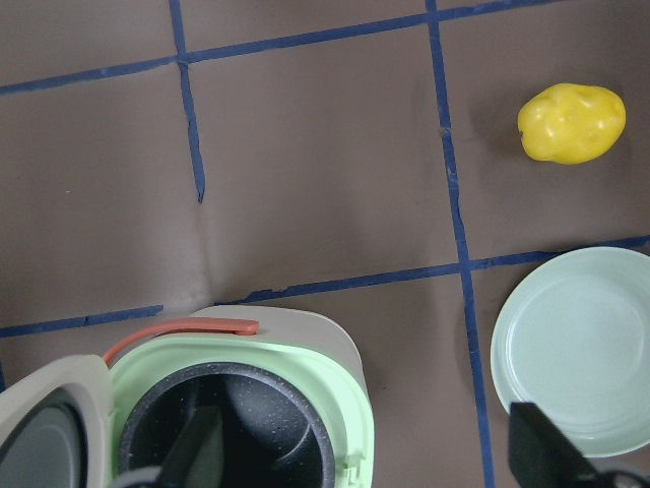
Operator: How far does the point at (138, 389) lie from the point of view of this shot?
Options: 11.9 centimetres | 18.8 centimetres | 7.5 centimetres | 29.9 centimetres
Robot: 29.9 centimetres
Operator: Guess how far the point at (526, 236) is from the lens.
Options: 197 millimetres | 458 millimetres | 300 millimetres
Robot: 458 millimetres
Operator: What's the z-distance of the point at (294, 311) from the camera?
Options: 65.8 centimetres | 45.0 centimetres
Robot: 45.0 centimetres
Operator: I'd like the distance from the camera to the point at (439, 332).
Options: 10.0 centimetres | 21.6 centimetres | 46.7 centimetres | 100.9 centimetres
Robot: 46.7 centimetres
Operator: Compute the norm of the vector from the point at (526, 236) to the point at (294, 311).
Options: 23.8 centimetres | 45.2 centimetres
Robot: 23.8 centimetres
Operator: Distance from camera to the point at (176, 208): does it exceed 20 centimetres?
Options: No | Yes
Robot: Yes
